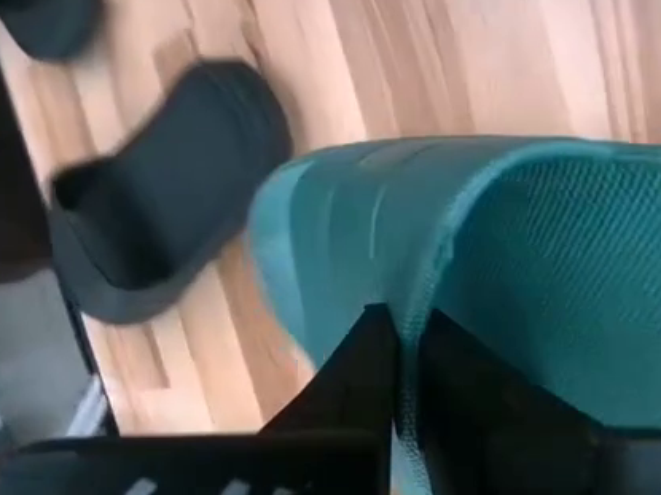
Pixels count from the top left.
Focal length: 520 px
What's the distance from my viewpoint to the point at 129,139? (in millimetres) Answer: 299 mm
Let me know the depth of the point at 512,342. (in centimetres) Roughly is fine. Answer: 14 cm
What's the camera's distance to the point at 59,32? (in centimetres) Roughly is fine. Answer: 33 cm
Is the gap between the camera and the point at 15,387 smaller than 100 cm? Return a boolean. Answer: false
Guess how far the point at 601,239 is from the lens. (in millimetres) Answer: 117 mm
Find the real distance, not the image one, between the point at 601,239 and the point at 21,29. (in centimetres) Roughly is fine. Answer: 38 cm
